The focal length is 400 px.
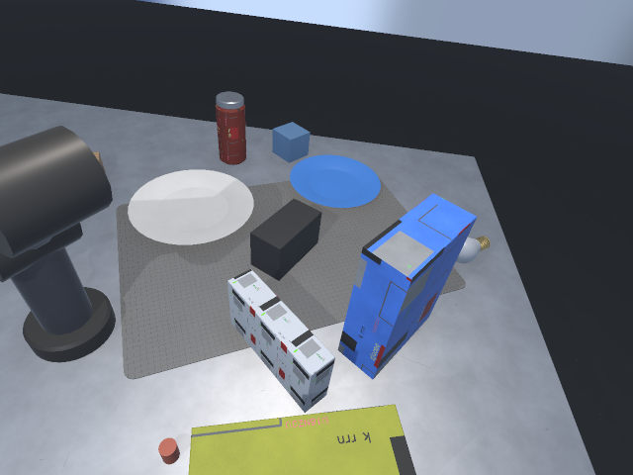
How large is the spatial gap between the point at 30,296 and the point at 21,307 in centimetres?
15.9

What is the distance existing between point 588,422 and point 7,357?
1.645m

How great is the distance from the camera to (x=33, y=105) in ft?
3.408

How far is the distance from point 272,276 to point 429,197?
0.977 feet

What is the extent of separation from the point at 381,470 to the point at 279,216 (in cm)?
45.9

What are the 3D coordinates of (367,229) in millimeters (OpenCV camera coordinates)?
(102, -17, 800)

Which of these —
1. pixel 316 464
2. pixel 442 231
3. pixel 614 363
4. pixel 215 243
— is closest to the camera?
pixel 316 464

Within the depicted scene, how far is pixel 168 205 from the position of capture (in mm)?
789

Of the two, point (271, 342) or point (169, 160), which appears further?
point (169, 160)

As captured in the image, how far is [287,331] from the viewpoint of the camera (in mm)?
491

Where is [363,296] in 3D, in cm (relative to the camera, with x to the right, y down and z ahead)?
(5.7, 7.2, 48.6)

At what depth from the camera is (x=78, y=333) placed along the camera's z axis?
1.748 feet

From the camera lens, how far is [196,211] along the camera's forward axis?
78.4 centimetres

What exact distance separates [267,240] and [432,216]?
0.870 feet

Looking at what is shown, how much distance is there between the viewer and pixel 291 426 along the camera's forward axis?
1.003 ft

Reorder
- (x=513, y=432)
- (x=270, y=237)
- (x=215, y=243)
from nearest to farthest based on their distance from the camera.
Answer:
(x=513, y=432), (x=270, y=237), (x=215, y=243)

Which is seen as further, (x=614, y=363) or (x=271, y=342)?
(x=614, y=363)

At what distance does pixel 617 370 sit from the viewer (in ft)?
4.984

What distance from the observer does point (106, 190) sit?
358 mm

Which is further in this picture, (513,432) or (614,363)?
(614,363)

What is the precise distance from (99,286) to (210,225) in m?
0.215

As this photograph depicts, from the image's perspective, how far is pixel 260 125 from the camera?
267.2 centimetres

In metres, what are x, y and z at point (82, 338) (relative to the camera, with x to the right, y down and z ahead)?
(-0.311, 0.135, 0.528)
